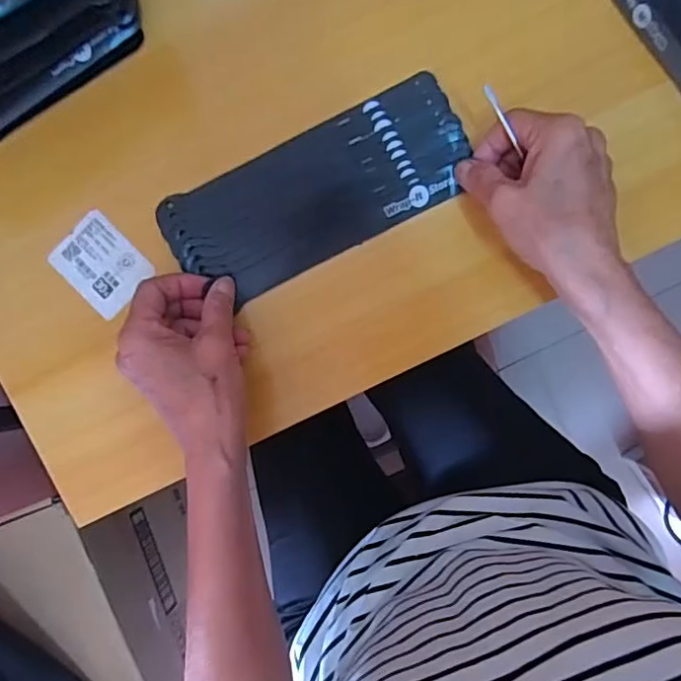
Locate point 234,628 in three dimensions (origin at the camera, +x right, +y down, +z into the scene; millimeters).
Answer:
(-60, 165, 296)

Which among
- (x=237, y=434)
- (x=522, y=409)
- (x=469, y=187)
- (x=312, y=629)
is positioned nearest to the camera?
(x=237, y=434)

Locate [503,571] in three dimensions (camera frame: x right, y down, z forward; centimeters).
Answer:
(9.7, 13.8, 30.7)

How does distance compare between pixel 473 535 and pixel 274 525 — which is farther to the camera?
pixel 274 525

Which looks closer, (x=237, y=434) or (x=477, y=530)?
(x=237, y=434)

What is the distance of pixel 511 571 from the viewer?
0.992 ft

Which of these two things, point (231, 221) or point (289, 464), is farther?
point (289, 464)

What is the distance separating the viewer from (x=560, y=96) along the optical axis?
410 mm

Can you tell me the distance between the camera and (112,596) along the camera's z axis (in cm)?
52.9

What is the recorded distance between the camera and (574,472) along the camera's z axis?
18.74 inches

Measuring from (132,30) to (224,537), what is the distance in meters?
0.327

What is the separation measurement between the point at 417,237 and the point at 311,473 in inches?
10.14

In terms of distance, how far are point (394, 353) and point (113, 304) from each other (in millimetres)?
194

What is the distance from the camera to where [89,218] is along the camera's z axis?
0.393 metres

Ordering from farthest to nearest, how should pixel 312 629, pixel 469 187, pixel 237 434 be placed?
1. pixel 312 629
2. pixel 469 187
3. pixel 237 434

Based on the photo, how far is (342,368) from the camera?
37.4cm

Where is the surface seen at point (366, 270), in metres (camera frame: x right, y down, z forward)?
(0.019, -0.043, 0.378)

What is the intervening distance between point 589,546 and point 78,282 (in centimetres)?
40.2

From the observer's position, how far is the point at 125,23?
0.384 meters

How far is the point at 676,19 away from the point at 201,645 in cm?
46.7

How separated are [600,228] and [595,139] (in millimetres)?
52

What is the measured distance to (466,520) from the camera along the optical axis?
403 millimetres

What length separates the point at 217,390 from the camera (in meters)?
0.319
